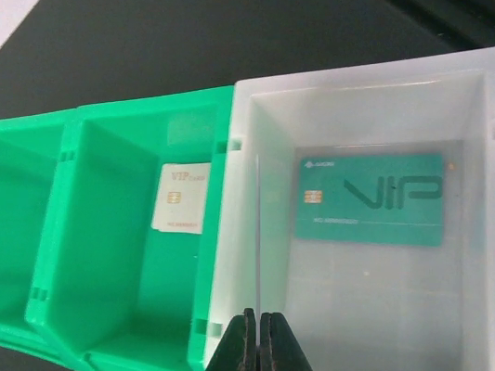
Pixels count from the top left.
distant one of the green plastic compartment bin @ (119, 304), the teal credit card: the green plastic compartment bin
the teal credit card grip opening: 53 mm
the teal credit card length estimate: 84 mm
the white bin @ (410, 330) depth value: 199 mm
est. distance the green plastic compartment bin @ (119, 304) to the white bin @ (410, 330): 196 mm
